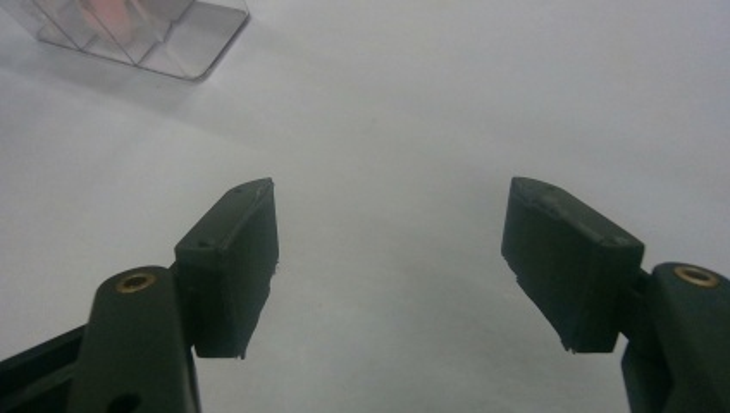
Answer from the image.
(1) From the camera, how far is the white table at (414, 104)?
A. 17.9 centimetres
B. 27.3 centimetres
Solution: A
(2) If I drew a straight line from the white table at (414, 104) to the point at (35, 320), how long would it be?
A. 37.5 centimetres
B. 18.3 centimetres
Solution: B
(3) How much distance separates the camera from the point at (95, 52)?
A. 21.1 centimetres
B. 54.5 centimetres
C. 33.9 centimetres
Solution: A
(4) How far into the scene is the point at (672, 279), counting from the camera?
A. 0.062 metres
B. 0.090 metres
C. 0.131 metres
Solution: A
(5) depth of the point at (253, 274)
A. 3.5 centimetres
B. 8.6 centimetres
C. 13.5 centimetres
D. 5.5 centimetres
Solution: B
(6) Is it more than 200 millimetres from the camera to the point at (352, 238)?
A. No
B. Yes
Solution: A
